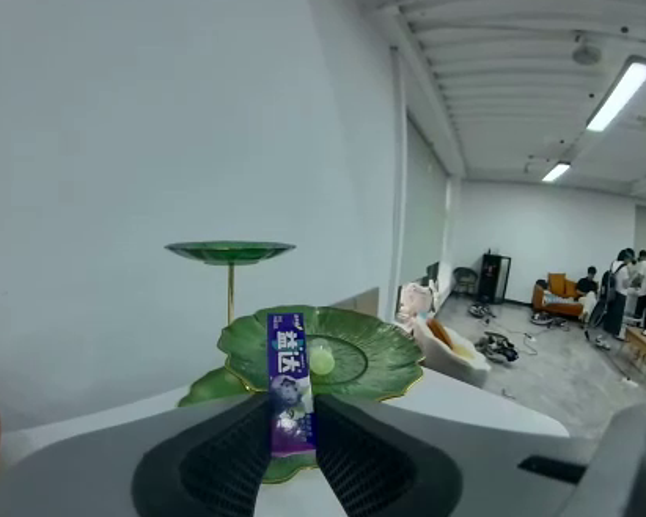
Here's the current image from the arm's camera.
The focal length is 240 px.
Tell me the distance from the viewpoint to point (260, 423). about 8.5 centimeters
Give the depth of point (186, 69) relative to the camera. about 42.1 centimeters
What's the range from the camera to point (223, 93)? about 51.4 centimeters
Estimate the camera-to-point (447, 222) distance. about 444.5 centimeters
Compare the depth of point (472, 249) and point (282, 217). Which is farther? point (472, 249)
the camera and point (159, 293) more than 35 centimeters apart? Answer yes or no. yes
